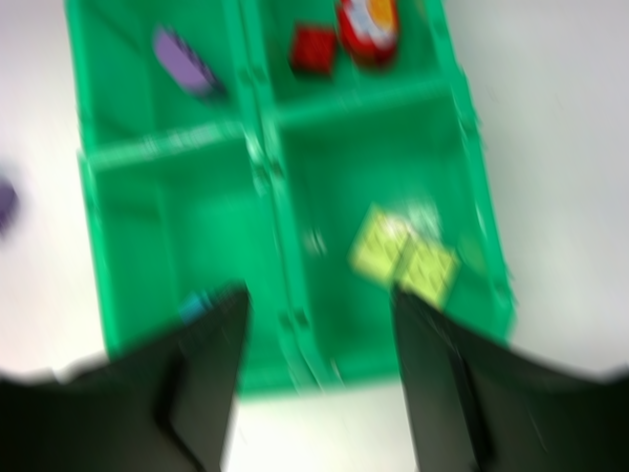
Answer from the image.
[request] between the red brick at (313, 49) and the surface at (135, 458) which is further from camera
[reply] red brick at (313, 49)
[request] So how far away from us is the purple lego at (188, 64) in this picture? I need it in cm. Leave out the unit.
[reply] 30.9
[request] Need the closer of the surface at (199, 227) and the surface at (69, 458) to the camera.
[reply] surface at (69, 458)
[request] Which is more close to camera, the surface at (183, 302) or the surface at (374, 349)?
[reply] surface at (374, 349)
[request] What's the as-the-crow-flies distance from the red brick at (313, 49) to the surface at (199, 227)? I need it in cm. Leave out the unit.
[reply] 16.2
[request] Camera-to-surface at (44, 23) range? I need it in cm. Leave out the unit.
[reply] 37.5
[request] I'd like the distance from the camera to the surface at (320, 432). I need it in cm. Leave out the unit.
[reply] 30.5
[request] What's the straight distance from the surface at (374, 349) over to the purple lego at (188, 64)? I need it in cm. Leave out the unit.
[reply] 24.7
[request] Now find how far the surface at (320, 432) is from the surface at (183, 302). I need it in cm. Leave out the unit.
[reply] 14.4
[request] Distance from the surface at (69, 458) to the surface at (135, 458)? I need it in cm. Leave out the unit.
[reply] 1.4
